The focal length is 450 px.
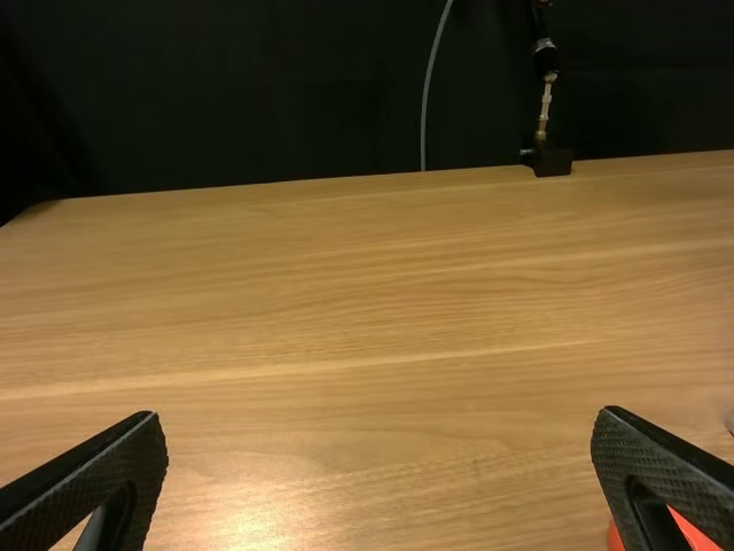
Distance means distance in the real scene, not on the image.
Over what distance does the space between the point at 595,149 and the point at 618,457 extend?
74.6cm

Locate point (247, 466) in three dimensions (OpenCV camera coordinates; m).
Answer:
(-0.068, 0.107, 0.247)

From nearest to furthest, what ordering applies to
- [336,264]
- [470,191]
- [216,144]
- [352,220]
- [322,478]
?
1. [322,478]
2. [336,264]
3. [352,220]
4. [470,191]
5. [216,144]

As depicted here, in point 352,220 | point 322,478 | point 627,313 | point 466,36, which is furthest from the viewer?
point 466,36

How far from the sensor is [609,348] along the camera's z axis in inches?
12.25

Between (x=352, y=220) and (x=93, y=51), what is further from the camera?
(x=93, y=51)

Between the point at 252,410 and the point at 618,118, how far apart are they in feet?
2.266

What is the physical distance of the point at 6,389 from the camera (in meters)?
0.304

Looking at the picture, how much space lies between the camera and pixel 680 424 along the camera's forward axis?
0.257m

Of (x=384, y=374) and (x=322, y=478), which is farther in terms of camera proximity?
(x=384, y=374)

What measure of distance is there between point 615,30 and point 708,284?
434 mm

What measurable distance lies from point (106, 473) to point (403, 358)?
0.256 meters

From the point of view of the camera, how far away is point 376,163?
2.269 ft

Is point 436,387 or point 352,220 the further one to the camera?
point 352,220

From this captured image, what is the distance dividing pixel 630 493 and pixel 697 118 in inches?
32.67

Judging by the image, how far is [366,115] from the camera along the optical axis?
652 mm

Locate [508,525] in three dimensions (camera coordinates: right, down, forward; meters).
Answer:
(0.066, 0.121, 0.214)

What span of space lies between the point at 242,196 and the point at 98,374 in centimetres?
30.0

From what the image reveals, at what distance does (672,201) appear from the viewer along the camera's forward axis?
19.63 inches

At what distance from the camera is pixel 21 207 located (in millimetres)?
561

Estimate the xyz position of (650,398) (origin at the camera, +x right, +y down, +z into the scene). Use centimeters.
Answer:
(17.2, 7.7, 27.3)

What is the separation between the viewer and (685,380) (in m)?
0.283

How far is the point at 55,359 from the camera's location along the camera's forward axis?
0.326 metres
